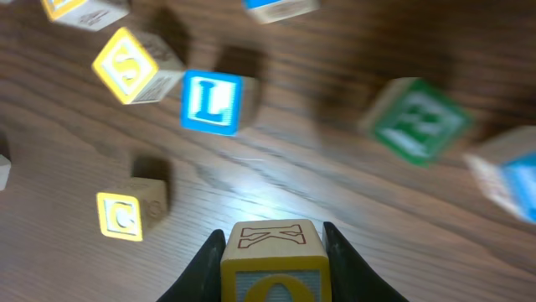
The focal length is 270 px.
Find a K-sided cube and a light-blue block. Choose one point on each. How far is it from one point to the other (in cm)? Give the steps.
K-sided cube: at (415, 121), depth ≈ 11.7 cm
Light-blue block: at (211, 88), depth ≈ 13.5 cm
Gap across the image ≈ 9.4 cm
Depth gap = 13.5 − 11.7 = 1.8 cm
Total distance = √(gap across the image² + depth gap²) = √(9.4² + 1.8²) = 9.6 cm
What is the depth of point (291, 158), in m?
0.17
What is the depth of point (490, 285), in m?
0.15
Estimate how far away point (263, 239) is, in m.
0.09
